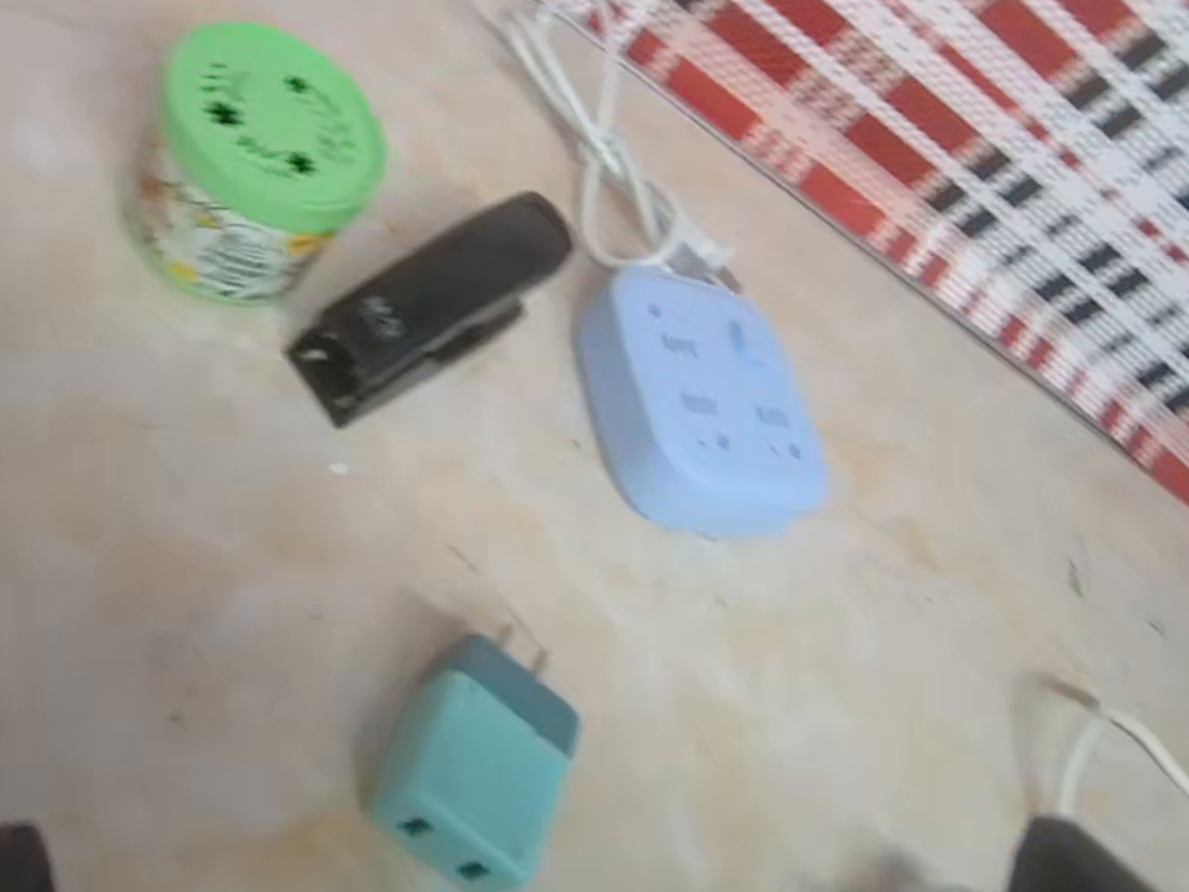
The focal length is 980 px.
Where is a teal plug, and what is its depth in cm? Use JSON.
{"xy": [486, 738], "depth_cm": 24.9}
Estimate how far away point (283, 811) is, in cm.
23.7
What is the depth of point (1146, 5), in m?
0.547
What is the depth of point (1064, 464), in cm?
60.8
